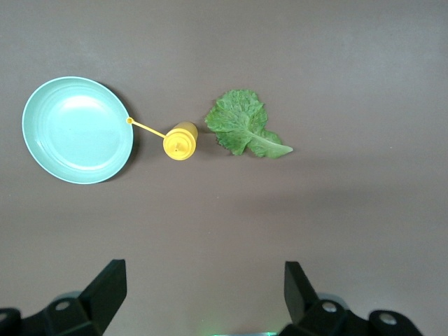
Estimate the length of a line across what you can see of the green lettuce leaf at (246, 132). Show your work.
True size ≈ 13.9 cm
Edge pixels: (223, 95), (262, 156)
Size in pixels = √((262 - 223)² + (156 - 95)²) = 72 px
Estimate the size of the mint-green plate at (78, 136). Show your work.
True size ≈ 19.6 cm
Edge pixels: (22, 130), (131, 130)
Size in pixels = 131 - 22 = 109 px
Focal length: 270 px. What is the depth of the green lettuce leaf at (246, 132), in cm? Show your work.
Distance = focal length × true size / size in pixels = 270 × 13.9 / 72 = 52.1 cm
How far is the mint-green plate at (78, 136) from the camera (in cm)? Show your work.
Distance = focal length × true size / size in pixels = 270 × 19.6 / 109 = 48.6 cm
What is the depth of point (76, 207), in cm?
55.8
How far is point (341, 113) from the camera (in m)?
0.541
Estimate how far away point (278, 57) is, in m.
0.509
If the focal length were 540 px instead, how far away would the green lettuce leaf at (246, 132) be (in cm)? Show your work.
Distance = focal length × true size / size in pixels = 540 × 13.9 / 72 = 104.2 cm
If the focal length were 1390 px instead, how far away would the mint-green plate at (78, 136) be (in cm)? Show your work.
Distance = focal length × true size / size in pixels = 1390 × 19.6 / 109 = 249.9 cm
